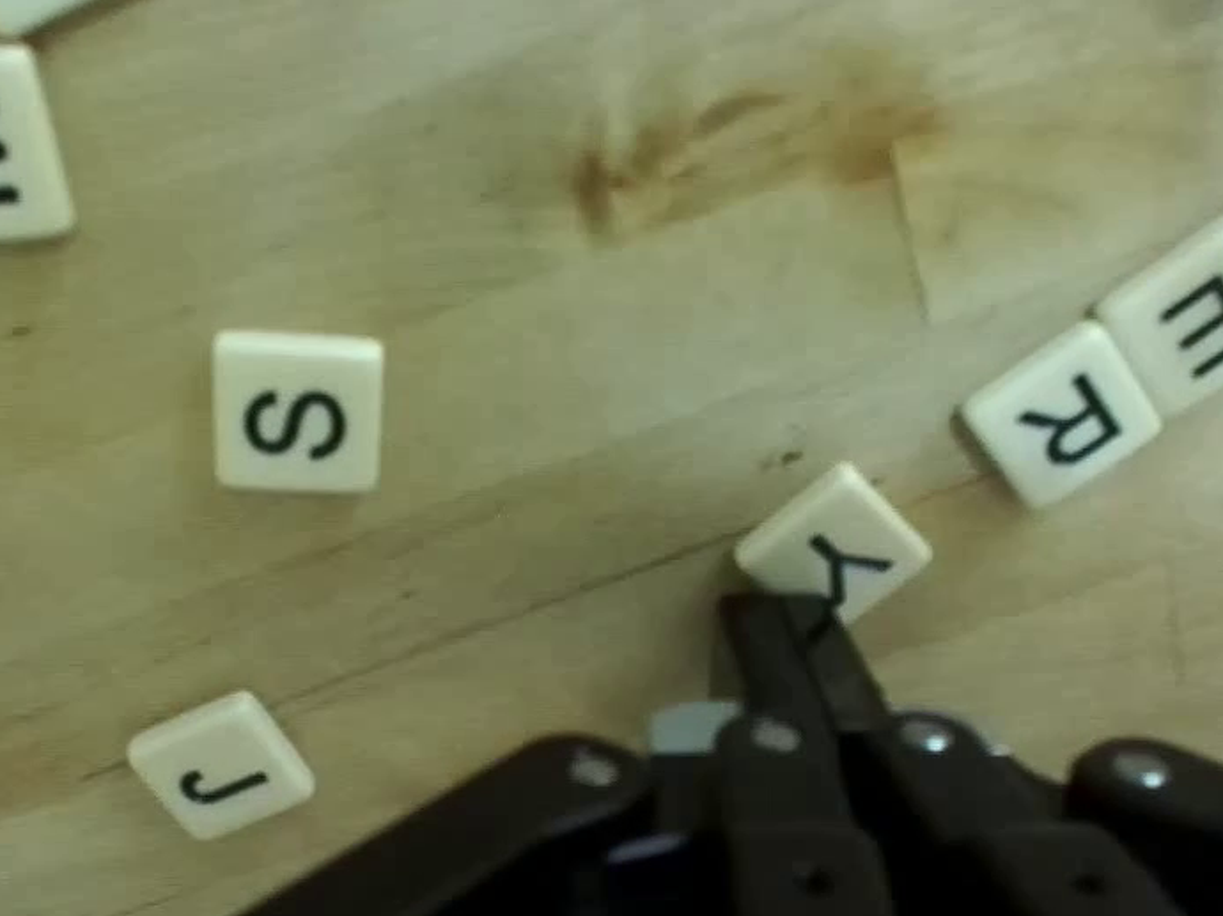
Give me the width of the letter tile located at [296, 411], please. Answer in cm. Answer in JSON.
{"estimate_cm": 1.9}
